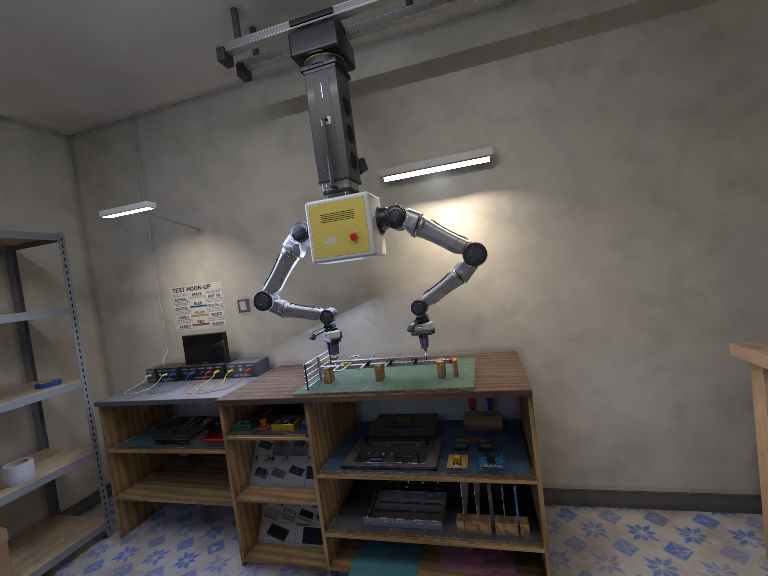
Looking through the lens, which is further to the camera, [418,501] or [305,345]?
[305,345]

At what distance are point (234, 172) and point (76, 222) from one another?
1322 millimetres

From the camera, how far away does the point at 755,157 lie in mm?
1618

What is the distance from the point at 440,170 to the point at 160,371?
2.13 m

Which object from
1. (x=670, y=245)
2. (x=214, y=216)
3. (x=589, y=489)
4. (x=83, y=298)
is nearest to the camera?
(x=670, y=245)

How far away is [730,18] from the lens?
160.4 centimetres

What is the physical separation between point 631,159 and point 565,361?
3.380 ft

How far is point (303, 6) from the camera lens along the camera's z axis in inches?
66.08

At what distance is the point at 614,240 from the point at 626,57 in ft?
2.80

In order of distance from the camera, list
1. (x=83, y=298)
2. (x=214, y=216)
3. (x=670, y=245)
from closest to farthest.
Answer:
1. (x=670, y=245)
2. (x=214, y=216)
3. (x=83, y=298)

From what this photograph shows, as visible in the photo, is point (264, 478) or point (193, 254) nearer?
point (264, 478)

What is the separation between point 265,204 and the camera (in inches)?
88.82

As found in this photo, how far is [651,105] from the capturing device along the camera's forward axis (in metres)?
1.70

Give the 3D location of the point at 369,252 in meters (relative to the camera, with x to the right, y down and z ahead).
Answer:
(-0.061, -0.150, 1.544)

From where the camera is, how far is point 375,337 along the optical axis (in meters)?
2.14

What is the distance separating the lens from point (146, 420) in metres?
2.35

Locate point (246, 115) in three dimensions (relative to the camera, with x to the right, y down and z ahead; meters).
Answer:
(-0.845, -1.060, 2.244)

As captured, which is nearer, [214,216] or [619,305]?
[619,305]

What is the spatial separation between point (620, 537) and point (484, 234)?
5.095ft

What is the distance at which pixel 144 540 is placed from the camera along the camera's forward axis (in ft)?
6.83

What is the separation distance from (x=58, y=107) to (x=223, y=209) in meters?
1.15

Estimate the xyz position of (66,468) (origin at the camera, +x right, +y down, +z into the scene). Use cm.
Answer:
(-172.3, 97.9, 198.2)

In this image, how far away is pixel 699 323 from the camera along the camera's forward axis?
1.72m
